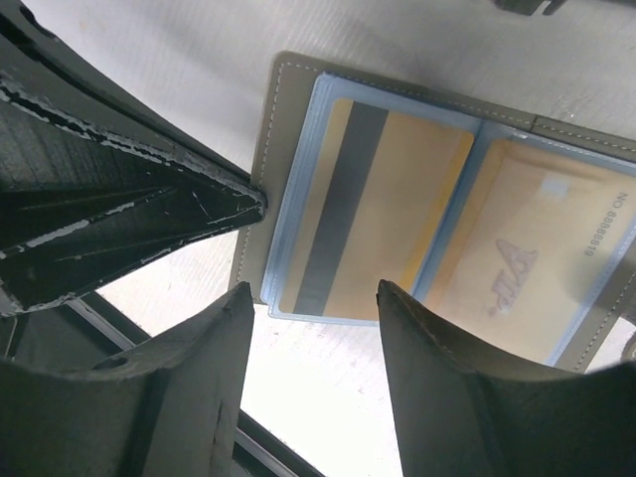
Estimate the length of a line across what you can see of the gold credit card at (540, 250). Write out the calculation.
Physical size ≈ 6.3 cm
Endpoints: (459, 216), (602, 277)
Size in the image = sqrt((602 - 459)^2 + (277 - 216)^2) = 155 px
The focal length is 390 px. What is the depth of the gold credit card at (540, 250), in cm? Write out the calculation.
Depth = focal length * physical size / size in the image = 390 * 6.3 / 155 = 15.9 cm
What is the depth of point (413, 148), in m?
0.141
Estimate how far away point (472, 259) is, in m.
0.166
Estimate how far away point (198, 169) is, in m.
0.118
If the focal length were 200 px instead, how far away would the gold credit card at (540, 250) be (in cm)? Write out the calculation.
Depth = focal length * physical size / size in the image = 200 * 6.3 / 155 = 8.1 cm
